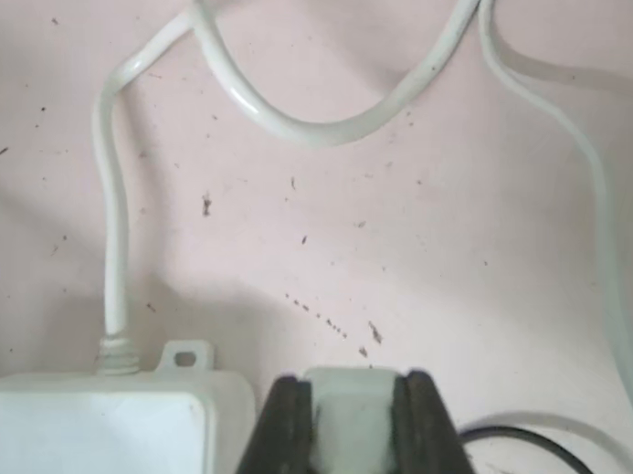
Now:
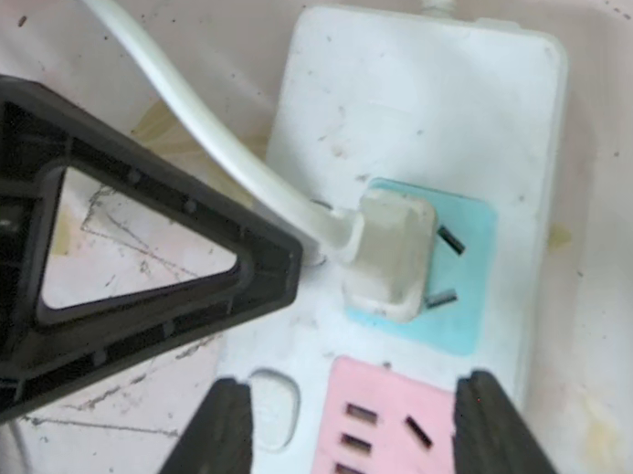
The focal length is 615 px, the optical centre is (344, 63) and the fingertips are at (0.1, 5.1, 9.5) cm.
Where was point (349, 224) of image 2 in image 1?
out of view
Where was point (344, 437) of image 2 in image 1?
out of view
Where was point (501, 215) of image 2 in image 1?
out of view
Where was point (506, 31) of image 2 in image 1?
[156, 390]
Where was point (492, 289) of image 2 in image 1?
out of view
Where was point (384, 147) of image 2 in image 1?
out of view
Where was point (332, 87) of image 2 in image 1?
out of view
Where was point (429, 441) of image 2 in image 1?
out of view
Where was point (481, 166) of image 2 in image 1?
out of view
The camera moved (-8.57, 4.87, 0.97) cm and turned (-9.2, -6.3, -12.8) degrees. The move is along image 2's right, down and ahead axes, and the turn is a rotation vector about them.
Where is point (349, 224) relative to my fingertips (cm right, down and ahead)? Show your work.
In image 1: out of view, so can't triangulate
Depth ≈ 14.3 cm
Right of the camera ≈ 0.1 cm
Down from the camera ≈ 3.5 cm
From the fingertips = (right, down, depth) - fingertips = (0.1, 3.5, 14.3) - (0.1, 5.1, 9.5) = (0.0, -1.6, 4.8) cm
Between the fingers? no
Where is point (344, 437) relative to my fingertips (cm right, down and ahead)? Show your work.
In image 1: out of view, so can't triangulate
Depth ≈ 15.3 cm
Right of the camera ≈ 0.0 cm
Down from the camera ≈ 8.7 cm
From the fingertips = (right, down, depth) - fingertips = (0.0, 8.7, 15.3) - (0.1, 5.1, 9.5) = (-0.1, 3.6, 5.8) cm
Between the fingers? no
